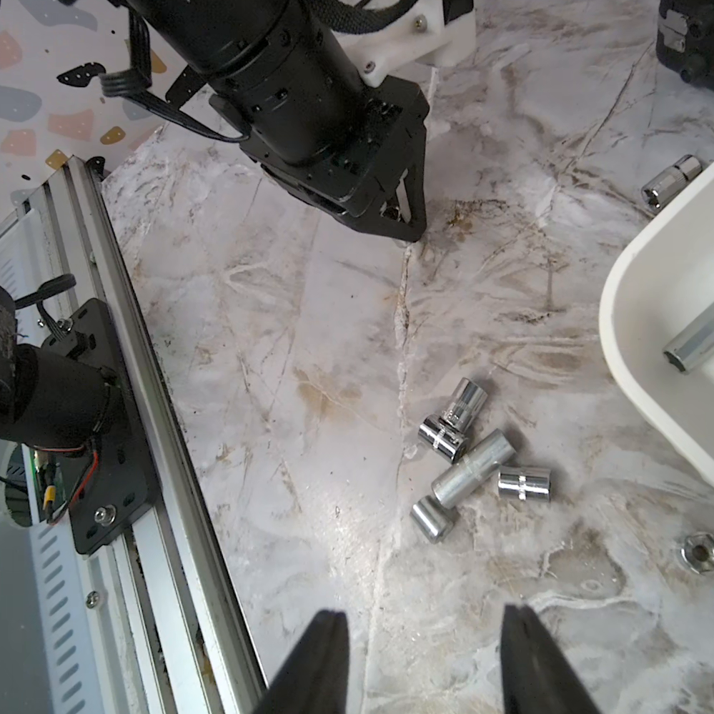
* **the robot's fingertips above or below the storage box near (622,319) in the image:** Below.
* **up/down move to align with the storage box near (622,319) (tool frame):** Up: 6mm.
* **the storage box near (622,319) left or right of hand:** Right.
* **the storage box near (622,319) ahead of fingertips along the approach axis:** 139mm.
